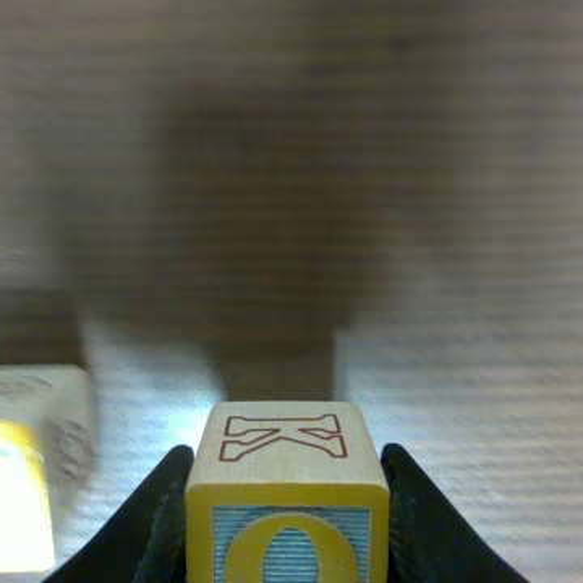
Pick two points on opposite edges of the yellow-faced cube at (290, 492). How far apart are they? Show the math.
Real size ~ 2.8 cm
Opposite edges: (187, 492), (387, 492)
Apparent size = 387 - 187 = 200 px
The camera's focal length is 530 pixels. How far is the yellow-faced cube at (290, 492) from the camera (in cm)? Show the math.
Depth = focal length * real size / apparent size = 530 * 2.8 / 200 = 7.4 cm
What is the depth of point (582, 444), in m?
0.130
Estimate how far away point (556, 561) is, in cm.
13.6
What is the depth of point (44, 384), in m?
0.114
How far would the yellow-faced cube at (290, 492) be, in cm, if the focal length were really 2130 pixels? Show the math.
Depth = focal length * real size / apparent size = 2130 * 2.8 / 200 = 29.8 cm
